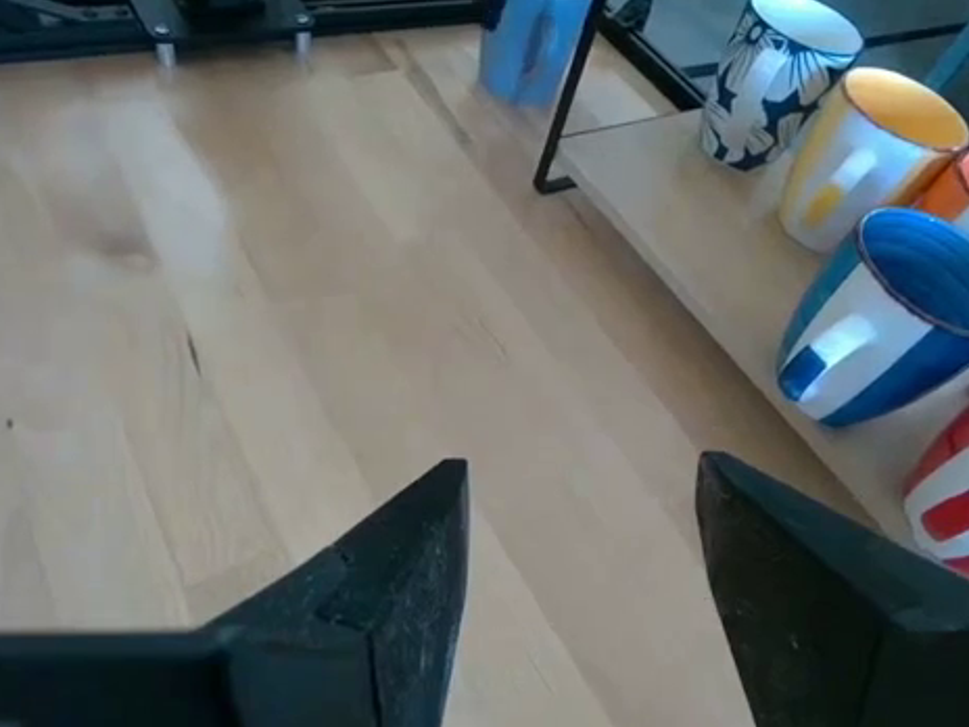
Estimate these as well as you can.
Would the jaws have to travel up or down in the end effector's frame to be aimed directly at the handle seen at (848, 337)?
It's down.

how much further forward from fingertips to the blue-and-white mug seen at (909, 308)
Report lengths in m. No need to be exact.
The blue-and-white mug seen at (909, 308): 0.20 metres.

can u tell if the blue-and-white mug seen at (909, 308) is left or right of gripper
That's right.

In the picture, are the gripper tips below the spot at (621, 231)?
Yep.

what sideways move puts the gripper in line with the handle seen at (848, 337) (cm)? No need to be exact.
That's 14 centimetres to the right.

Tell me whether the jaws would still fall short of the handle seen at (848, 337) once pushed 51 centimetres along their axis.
nope

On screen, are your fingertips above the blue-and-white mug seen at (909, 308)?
Nope.

